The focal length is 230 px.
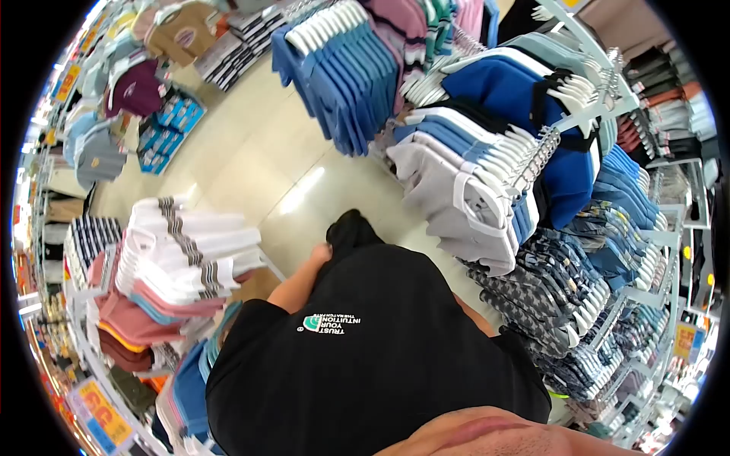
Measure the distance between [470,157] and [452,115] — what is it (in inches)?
5.42

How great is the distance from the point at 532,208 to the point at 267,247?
1608 mm

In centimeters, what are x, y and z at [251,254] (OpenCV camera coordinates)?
(-66.3, 9.4, 117.2)

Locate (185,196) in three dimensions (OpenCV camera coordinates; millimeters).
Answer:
(-1645, -365, 1557)

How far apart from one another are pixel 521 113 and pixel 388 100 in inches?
16.47

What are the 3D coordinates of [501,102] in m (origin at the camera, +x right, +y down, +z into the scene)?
(0.322, -0.336, 0.443)

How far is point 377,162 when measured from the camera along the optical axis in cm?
148.1

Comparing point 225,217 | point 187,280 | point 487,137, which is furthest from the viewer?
point 225,217

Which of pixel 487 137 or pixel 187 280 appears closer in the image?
pixel 487 137

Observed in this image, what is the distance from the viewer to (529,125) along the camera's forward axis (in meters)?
0.415

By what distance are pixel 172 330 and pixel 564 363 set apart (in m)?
1.656

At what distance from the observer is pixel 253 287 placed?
1.615m

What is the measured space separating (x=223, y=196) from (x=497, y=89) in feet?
6.134

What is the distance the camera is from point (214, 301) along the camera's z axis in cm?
70.9

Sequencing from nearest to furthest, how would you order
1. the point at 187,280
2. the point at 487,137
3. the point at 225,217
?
the point at 487,137 → the point at 187,280 → the point at 225,217

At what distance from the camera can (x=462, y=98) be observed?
54.7cm

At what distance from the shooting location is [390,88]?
0.611 meters

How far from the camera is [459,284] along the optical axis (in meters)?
1.444

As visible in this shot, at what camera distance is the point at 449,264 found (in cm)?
141.5

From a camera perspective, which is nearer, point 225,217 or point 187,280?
point 187,280

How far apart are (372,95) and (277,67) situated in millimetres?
459

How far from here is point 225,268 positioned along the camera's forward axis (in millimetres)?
791
